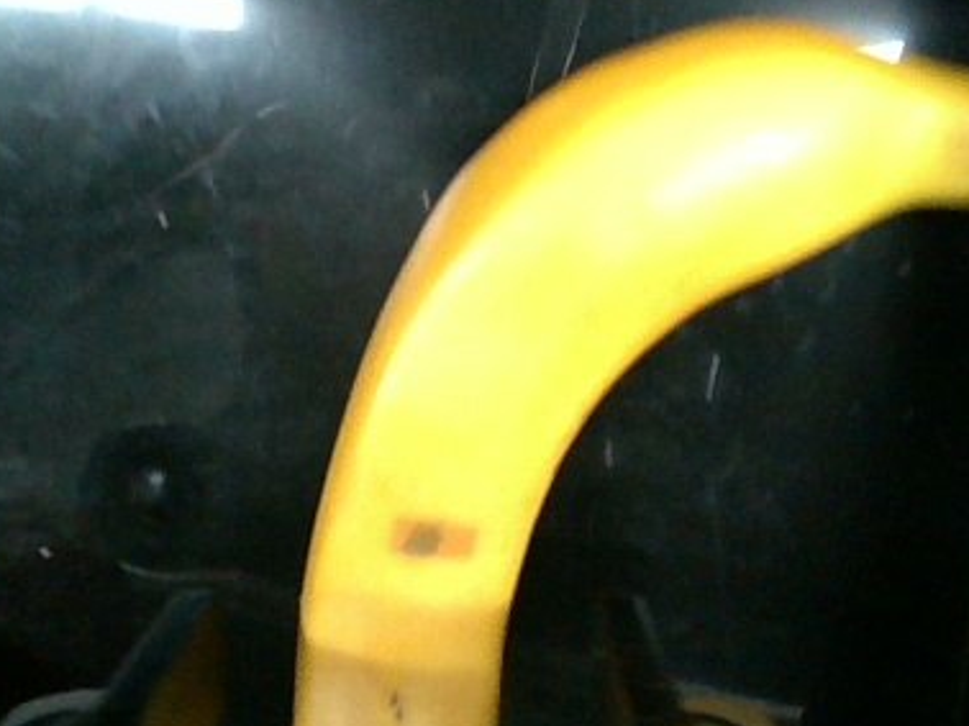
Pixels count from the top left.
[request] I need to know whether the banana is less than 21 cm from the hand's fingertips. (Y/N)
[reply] Y
